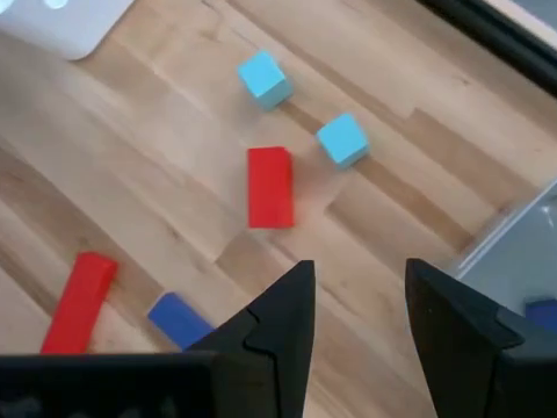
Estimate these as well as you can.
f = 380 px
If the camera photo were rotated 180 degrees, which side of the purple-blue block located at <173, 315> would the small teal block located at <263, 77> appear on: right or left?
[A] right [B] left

B

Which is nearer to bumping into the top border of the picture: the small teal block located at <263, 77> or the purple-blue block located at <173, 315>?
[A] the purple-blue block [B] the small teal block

B

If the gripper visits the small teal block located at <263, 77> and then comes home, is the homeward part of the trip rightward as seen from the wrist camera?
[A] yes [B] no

A

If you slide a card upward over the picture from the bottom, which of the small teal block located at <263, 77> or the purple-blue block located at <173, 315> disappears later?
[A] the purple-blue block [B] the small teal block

B

